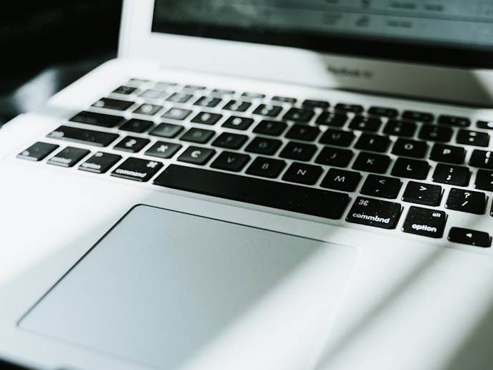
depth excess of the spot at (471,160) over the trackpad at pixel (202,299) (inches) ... 2.6
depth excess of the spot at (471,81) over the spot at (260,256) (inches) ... 3.6
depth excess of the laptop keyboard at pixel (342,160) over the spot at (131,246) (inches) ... 1.7
